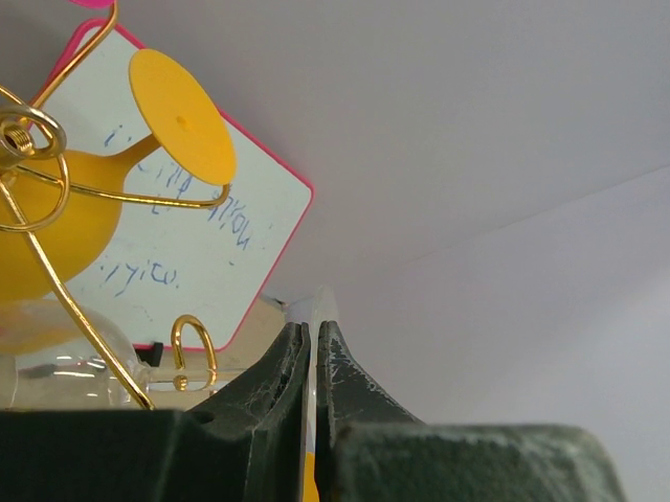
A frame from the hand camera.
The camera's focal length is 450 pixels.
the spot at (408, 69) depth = 56.2 cm
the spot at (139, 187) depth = 45.9 cm
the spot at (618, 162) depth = 82.3 cm
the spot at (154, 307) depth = 55.1 cm
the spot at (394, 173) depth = 73.4 cm
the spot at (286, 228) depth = 69.8 cm
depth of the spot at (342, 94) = 57.6 cm
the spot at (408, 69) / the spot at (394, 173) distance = 19.9 cm
